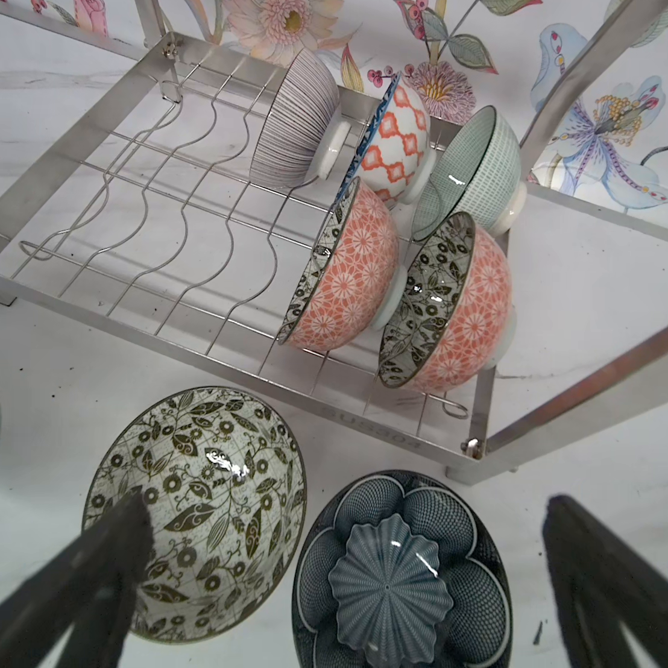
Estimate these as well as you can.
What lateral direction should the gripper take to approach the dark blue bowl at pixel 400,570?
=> Right
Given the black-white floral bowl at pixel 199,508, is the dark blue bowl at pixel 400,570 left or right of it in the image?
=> Right
